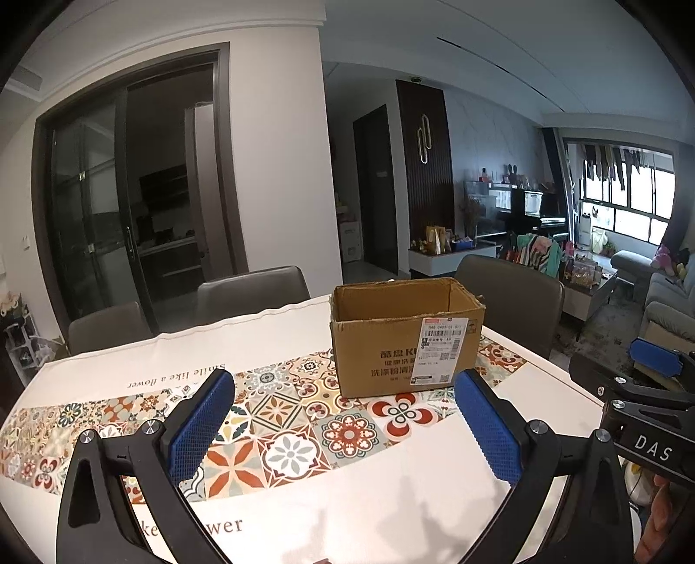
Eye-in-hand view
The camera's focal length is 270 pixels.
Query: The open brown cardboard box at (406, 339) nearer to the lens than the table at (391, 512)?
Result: No
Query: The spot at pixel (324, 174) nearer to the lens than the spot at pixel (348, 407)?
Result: No
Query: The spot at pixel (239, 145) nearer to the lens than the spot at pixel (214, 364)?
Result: No
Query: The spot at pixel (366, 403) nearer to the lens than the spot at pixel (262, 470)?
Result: No
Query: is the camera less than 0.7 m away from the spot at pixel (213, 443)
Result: Yes
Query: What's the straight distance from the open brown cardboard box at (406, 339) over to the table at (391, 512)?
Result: 0.239 m
